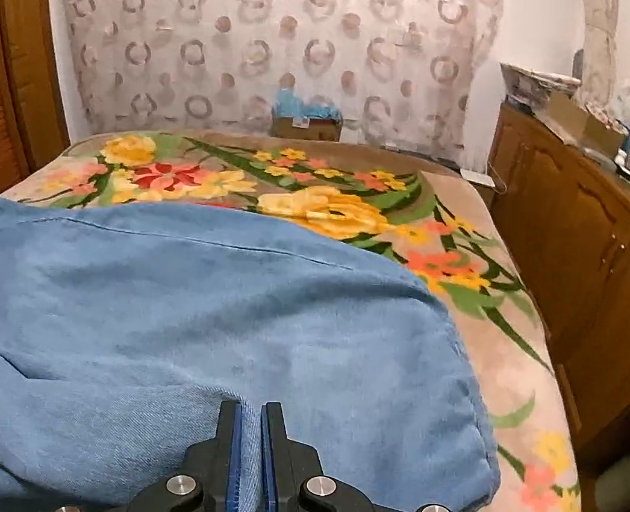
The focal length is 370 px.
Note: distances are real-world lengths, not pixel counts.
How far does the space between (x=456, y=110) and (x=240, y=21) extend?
1.12m

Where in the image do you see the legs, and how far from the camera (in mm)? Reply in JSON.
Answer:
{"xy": [164, 300], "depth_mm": 214}

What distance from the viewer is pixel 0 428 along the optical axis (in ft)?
0.36

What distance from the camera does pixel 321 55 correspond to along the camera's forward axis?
1704 millimetres

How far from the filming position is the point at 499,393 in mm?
515

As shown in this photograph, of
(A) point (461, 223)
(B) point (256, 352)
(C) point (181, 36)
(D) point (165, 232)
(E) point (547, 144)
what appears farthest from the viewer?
(C) point (181, 36)

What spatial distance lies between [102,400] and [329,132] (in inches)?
66.72

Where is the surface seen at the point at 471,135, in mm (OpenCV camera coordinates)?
(835, -652, 1836)

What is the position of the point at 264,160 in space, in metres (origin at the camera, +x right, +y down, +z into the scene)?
(-0.141, -0.289, 1.120)

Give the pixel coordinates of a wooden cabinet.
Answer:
(604, 270)

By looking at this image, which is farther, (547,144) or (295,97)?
(295,97)

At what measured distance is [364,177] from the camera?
110.2cm

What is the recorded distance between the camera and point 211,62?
171.3 centimetres

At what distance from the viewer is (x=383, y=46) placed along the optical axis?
165.1cm

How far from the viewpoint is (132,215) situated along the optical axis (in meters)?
0.28

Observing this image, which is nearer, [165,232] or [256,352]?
[256,352]

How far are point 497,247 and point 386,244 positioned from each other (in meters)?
0.33

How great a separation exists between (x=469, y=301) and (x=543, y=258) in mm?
895

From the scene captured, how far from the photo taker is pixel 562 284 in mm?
1192
